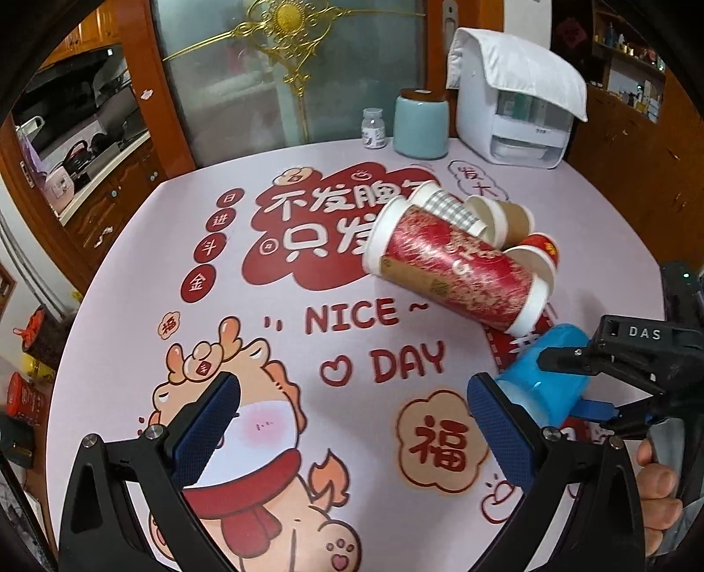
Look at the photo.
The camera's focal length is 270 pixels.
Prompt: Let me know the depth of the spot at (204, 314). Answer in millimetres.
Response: 287 mm.

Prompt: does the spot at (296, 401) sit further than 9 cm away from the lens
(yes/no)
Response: Yes.

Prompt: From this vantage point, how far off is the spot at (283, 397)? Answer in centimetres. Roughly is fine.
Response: 23 cm.

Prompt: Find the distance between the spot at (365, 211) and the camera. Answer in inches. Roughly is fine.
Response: 15 in.

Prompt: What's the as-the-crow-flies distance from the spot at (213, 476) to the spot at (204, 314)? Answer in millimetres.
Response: 183 mm.

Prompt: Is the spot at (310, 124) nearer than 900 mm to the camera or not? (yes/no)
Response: Yes.

